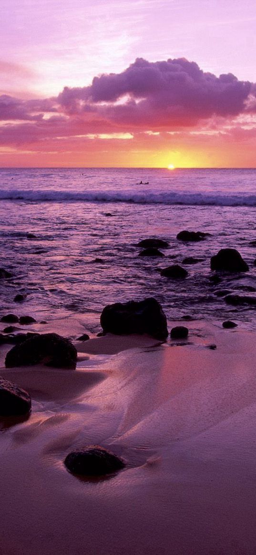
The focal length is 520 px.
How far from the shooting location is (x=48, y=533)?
258cm

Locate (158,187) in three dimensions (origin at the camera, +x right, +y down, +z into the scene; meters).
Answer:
(3.03, -8.91, 51.72)

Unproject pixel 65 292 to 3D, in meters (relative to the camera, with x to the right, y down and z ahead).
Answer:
(-1.08, 0.26, 9.04)

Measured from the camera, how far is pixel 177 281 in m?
10.2

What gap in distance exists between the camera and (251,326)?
689 cm

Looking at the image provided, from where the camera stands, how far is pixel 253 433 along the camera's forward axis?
12.0 ft

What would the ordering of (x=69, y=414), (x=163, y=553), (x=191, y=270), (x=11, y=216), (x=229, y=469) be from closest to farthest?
(x=163, y=553) < (x=229, y=469) < (x=69, y=414) < (x=191, y=270) < (x=11, y=216)

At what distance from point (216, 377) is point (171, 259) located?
8289mm

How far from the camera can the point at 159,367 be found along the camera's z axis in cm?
518

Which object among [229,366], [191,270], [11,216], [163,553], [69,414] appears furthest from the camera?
[11,216]

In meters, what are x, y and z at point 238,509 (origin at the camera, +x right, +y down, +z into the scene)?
(0.59, 1.25, 2.81)

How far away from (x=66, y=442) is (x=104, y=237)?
13756mm

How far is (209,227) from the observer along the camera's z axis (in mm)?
20172

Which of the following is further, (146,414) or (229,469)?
(146,414)

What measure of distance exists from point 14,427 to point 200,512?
5.24ft

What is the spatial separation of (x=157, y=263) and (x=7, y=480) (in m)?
9.52

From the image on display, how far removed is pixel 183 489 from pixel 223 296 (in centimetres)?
610

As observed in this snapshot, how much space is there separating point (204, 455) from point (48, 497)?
3.49 feet

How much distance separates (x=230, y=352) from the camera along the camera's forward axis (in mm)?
5609

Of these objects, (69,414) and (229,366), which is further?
(229,366)

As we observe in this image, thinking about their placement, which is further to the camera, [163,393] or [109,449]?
[163,393]

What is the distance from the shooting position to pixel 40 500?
2852 millimetres

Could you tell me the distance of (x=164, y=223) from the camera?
2194 cm
